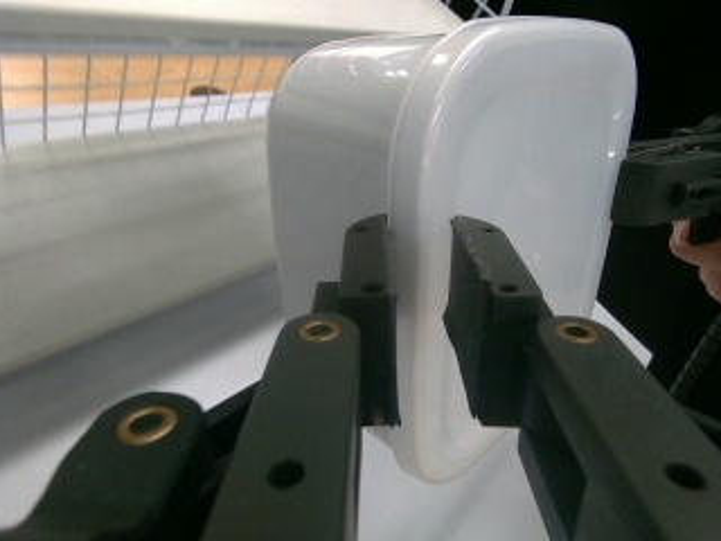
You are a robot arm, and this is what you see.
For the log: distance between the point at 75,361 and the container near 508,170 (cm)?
Roughly 26.1cm.

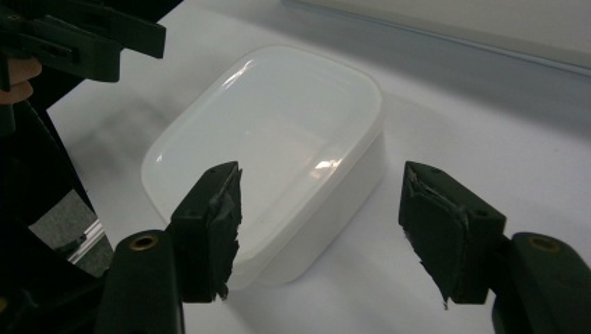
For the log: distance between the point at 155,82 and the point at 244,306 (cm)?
Roughly 27.4cm.

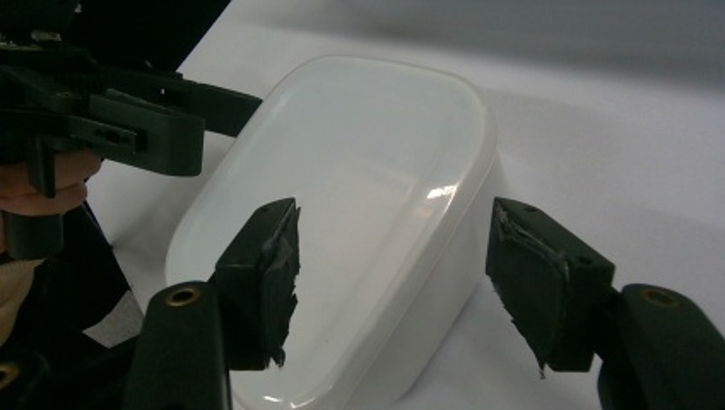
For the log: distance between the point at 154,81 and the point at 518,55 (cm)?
Roughly 18.5cm.

